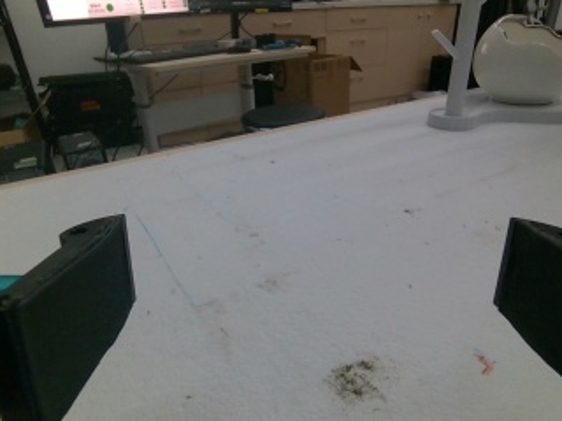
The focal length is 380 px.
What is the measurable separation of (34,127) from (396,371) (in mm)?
2296

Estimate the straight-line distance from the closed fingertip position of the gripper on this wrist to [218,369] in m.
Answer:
0.087

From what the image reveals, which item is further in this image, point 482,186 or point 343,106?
point 343,106

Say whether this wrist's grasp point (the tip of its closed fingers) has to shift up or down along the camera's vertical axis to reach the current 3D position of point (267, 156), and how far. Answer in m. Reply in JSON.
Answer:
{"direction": "up", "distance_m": 0.068}

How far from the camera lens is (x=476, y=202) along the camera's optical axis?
304mm

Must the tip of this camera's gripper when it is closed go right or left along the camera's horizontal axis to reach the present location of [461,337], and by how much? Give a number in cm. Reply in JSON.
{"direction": "right", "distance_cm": 7.5}

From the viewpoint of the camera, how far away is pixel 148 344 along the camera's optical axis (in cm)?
17.9

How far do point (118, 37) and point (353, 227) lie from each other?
1760 mm

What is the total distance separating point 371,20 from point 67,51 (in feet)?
6.782

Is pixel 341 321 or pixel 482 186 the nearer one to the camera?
pixel 341 321

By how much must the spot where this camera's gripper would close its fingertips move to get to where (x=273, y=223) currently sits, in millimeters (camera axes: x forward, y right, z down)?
(171, -14, 2)

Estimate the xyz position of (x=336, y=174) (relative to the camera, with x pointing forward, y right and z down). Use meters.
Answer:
(0.373, 0.054, -0.035)

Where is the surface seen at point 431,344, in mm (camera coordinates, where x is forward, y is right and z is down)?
(173, 68, 61)

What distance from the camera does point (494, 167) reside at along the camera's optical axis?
372 millimetres

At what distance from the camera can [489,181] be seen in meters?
0.343

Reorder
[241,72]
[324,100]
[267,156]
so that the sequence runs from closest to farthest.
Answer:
[267,156] < [241,72] < [324,100]

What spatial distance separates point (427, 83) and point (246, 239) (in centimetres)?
302.9

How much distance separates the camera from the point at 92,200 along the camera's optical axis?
334 millimetres

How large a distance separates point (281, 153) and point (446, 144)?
190mm

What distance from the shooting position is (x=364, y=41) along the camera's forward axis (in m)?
2.501

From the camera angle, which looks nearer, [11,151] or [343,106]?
[11,151]

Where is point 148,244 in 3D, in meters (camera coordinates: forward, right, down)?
(0.263, -0.092, 0.024)

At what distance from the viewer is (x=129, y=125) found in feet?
6.708

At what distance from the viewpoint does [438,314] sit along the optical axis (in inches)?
7.47

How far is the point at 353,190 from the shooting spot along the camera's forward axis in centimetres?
33.5

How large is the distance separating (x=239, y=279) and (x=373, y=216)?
0.393ft

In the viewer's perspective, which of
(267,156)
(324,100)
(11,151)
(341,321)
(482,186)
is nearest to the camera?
(341,321)
